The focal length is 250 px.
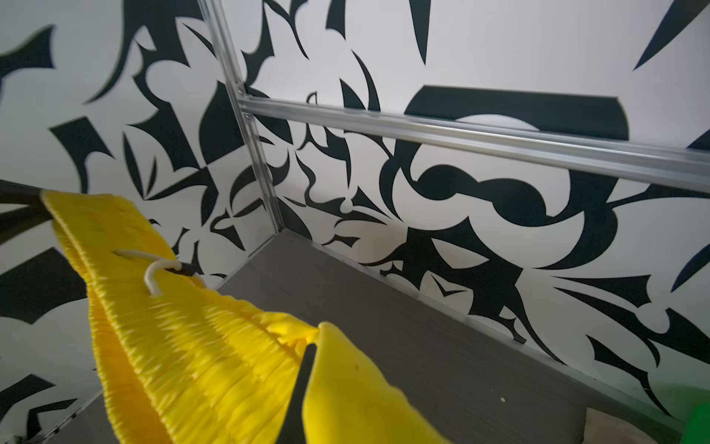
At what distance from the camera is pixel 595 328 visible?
450 millimetres

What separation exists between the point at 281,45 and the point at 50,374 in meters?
0.82

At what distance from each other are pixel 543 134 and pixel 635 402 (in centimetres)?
51.5

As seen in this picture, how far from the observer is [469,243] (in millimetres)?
518

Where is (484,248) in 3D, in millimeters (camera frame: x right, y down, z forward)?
(293, 47, 503)

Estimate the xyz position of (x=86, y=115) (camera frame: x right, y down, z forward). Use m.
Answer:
(-0.470, -0.192, 0.464)

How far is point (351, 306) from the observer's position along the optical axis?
647mm

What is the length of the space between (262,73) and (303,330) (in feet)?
2.03

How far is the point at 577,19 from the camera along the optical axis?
0.916ft

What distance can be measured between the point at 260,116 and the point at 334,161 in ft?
0.81

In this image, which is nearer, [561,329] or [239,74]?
[561,329]

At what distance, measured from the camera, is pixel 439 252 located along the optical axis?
576mm

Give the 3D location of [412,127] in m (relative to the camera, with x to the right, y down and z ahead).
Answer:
(0.125, -0.156, 0.427)

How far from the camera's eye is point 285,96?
0.59 metres

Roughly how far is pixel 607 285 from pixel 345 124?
51.7 centimetres

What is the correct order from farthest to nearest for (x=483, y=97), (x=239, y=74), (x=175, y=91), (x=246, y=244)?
(x=246, y=244), (x=239, y=74), (x=175, y=91), (x=483, y=97)

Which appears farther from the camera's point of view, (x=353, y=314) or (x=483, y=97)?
(x=353, y=314)

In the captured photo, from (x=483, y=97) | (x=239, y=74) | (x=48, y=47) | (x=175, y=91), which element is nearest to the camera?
(x=483, y=97)

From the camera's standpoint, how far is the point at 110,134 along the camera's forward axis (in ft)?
1.63

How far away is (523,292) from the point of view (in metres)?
0.50

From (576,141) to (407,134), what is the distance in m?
0.23

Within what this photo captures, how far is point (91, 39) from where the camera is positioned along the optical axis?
44.1 centimetres

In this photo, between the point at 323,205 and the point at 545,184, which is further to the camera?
the point at 323,205
